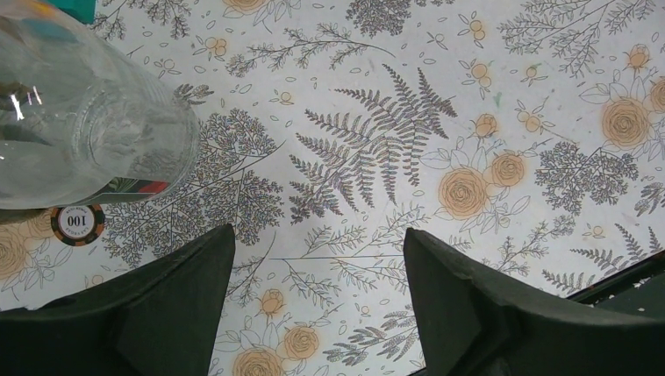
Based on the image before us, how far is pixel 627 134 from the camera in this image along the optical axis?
1.020 feet

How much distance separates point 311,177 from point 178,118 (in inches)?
4.17

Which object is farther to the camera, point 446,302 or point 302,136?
point 302,136

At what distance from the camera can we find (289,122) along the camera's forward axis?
29.5 centimetres

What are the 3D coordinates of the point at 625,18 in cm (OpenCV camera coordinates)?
(23.9, -13.8, 31.1)

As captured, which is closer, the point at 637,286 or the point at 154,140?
the point at 154,140

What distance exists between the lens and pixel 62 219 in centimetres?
28.3

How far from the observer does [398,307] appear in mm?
299

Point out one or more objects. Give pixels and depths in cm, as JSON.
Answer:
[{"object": "cloth", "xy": [318, 265], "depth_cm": 29.6}, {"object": "poker chip", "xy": [71, 223], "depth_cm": 28.3}]

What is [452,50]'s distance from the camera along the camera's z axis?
0.994 feet

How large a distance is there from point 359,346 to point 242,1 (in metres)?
0.287

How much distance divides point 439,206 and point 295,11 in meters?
0.191

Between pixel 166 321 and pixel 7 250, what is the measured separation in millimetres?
293

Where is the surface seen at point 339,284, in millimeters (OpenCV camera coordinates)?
(5, 76, 296)

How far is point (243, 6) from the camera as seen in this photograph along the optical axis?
294 millimetres

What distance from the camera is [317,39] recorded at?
0.297 m

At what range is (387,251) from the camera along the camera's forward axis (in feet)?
0.980

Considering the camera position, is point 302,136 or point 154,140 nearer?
point 154,140
